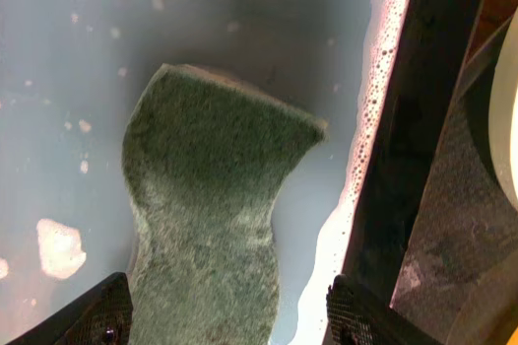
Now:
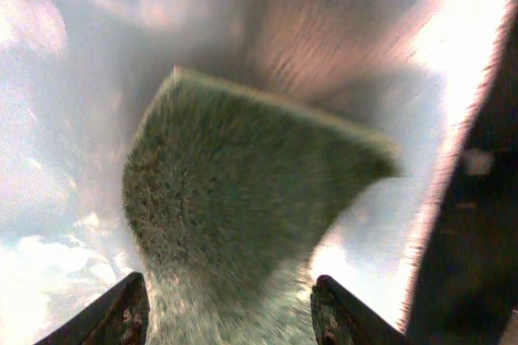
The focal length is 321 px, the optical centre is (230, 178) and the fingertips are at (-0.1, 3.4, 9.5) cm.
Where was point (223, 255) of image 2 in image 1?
[197, 200]
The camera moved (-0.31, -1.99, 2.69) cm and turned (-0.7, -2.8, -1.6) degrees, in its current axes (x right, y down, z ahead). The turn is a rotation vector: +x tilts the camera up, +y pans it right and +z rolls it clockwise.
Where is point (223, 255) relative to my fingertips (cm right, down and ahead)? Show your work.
Match in image 1: (197, 200)
Lens distortion: small
With the camera's turn undone = (197, 200) rotated by (0.7, 2.8, 1.6) degrees = (212, 195)
Parallax in y = 195 − 255 = -60 px
Pixels from centre = 195 − 178 = 17 px
Depth = (focal length × move down − pixels from centre × move ahead) ÷ parallax = (321 × (-1.99) − 17 × 2.69) ÷ (-60) = (-638.79 − 45.73) ÷ (-60) = -684.52 ÷ (-60) = 11.4 cm
Right of the camera = (x − centre x) × depth ÷ focal length = (223 − 230) × 11.4 ÷ 321 = -0.2 cm
Down from the camera = (y − centre y) × depth ÷ focal length = (255 − 178) × 11.4 ÷ 321 = 2.7 cm
From the fingertips = (right, down, depth) − fingertips = (-0.2, 2.7, 11.4) − (-0.1, 3.4, 9.5) = (-0.1, -0.7, 1.9) cm
Between the fingers? no
